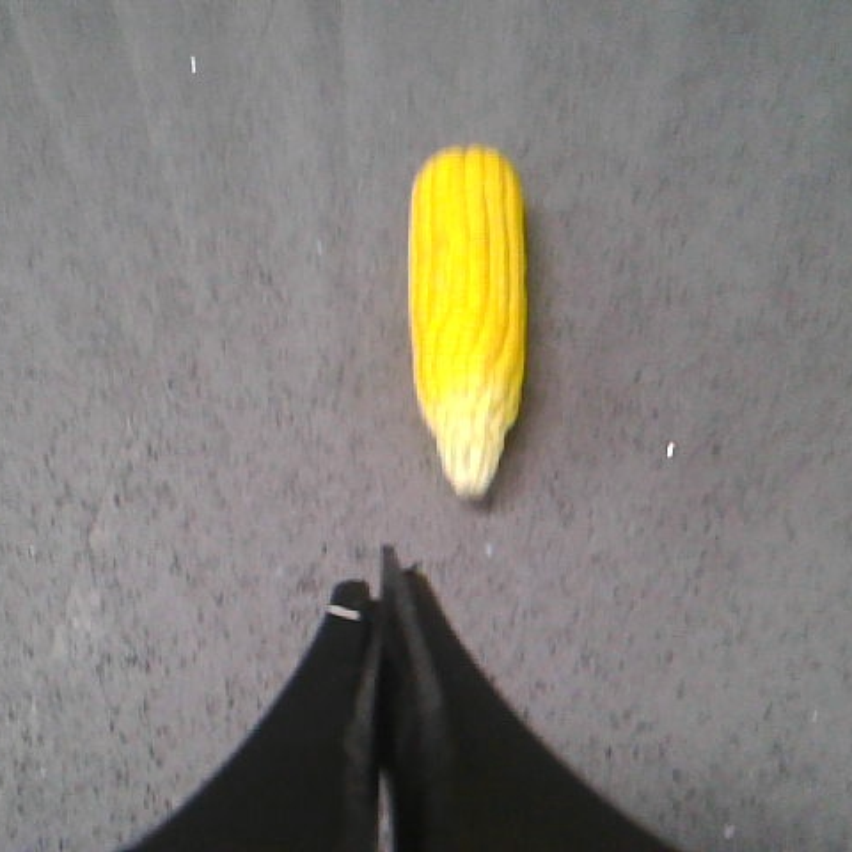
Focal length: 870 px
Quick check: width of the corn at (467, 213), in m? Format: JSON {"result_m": 0.045}
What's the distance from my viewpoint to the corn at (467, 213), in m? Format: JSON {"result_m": 0.372}
